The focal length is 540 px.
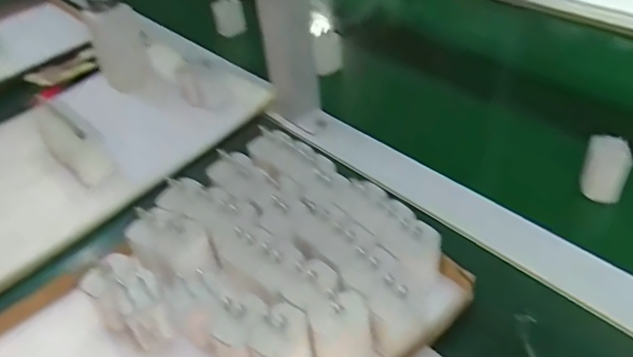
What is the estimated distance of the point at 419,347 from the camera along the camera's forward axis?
39.2 cm

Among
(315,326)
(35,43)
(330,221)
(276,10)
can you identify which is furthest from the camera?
(35,43)

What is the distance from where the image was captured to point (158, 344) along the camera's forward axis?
16.31 inches

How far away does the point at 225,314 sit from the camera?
368 millimetres

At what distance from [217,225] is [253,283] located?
0.061 meters

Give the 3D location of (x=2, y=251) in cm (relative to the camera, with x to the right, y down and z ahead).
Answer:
(-47.1, 10.9, 80.1)

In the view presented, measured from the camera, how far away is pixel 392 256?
0.399 metres

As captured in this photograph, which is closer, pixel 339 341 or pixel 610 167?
pixel 339 341

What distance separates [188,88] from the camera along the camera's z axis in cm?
67.8

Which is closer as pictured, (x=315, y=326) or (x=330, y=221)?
(x=315, y=326)

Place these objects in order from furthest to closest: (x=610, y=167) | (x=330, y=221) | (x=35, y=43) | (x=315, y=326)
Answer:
1. (x=35, y=43)
2. (x=610, y=167)
3. (x=330, y=221)
4. (x=315, y=326)

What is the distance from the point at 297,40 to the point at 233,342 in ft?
1.172

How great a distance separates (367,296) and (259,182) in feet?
0.484

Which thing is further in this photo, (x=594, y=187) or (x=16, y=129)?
(x=16, y=129)

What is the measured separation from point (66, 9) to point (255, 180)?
2.412ft

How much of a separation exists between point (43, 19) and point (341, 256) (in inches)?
31.88

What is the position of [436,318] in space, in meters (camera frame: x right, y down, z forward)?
(0.089, 0.104, 0.404)

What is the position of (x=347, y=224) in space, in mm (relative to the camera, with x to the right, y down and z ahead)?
(24, 36, 417)

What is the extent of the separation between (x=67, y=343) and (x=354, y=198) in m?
0.282

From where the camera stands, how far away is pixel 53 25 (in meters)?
0.976

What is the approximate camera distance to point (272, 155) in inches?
20.11

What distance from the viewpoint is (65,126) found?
64.0 centimetres

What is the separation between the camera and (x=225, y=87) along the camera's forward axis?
0.699 metres
